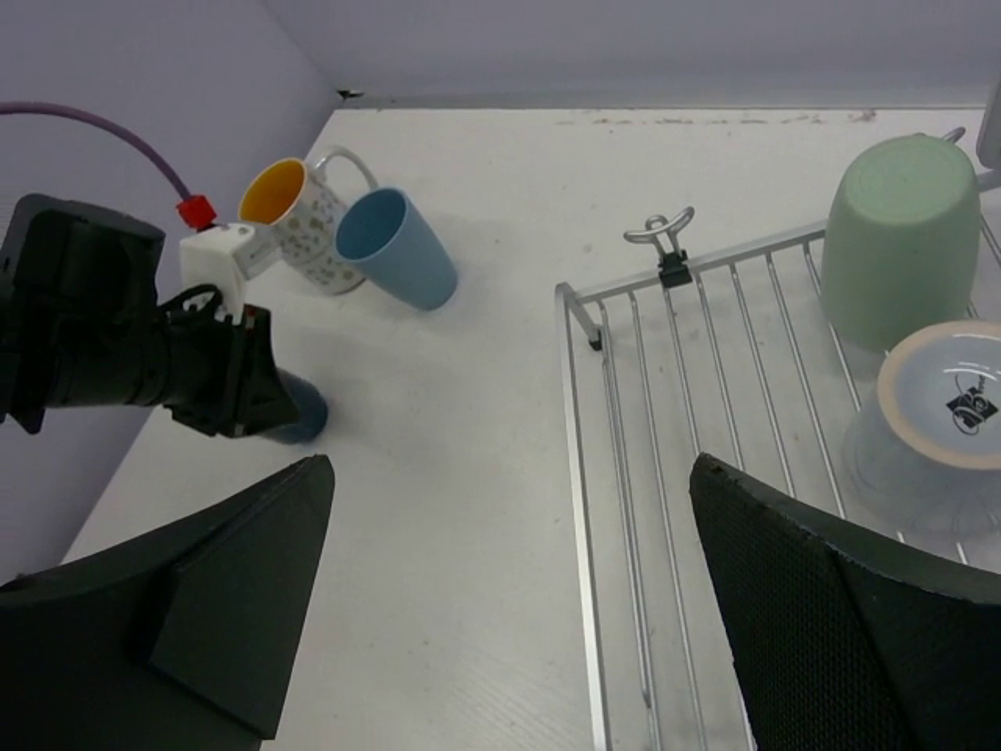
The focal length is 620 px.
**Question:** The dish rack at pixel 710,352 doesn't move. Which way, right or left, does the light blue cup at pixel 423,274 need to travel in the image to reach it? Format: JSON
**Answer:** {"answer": "right"}

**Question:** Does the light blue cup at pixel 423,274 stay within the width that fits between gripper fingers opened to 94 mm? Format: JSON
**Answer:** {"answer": true}

